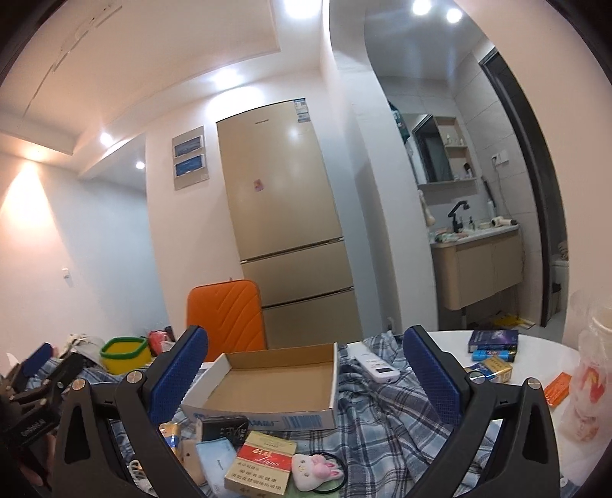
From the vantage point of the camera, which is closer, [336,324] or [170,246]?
[336,324]

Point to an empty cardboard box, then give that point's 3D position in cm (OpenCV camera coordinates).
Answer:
(275, 383), at (-5.4, 22.5, 37.9)

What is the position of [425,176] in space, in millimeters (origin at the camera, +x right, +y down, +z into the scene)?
(905, -619, 1542)

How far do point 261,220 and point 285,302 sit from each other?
41.7cm

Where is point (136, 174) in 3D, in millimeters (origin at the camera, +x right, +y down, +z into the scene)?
(-2306, -1146, 2446)

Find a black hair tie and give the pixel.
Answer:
[316, 469]

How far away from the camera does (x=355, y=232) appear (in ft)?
5.391

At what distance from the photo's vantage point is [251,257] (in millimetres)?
1138

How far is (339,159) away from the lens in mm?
1616

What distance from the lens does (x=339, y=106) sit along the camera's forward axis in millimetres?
1387

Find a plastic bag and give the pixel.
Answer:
(589, 383)

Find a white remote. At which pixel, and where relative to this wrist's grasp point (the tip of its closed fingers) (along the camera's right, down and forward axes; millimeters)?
(377, 364), offset (115, 135, 213)

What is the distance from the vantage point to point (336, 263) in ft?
3.704

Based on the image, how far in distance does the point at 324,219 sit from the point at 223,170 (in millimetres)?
590

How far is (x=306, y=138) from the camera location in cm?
110.3

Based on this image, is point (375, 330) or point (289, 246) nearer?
point (289, 246)

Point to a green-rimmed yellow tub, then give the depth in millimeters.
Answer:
[124, 354], 391 millimeters

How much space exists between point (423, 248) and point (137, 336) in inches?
137.73

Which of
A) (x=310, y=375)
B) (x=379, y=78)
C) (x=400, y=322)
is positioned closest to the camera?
(x=310, y=375)

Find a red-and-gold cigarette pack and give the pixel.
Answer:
(260,466)

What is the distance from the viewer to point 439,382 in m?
0.067

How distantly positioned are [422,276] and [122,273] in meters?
3.451

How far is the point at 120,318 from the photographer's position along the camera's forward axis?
2339 millimetres
